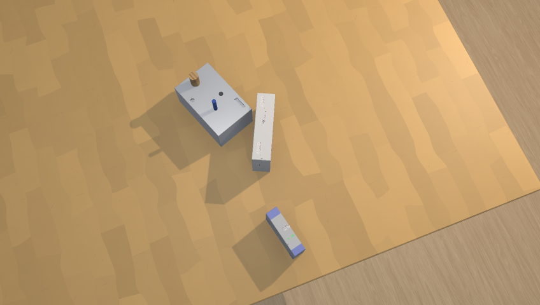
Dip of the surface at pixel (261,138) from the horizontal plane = 0 deg
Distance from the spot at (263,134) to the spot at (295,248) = 21.2cm
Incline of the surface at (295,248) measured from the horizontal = 1 deg
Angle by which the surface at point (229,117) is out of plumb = 90 deg
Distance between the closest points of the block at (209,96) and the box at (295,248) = 16.8cm
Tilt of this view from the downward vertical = 18 deg
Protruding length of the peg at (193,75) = 3.0cm
